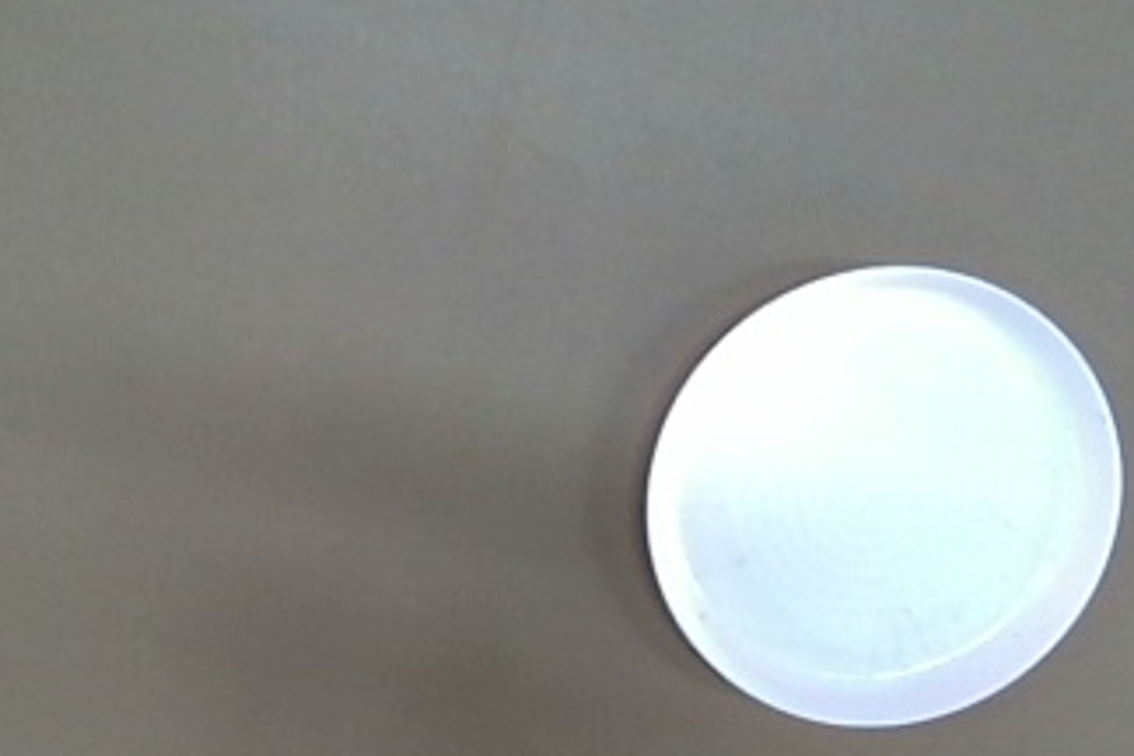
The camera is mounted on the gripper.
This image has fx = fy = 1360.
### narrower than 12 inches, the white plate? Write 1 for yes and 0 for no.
1

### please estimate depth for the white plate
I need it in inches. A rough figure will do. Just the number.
21

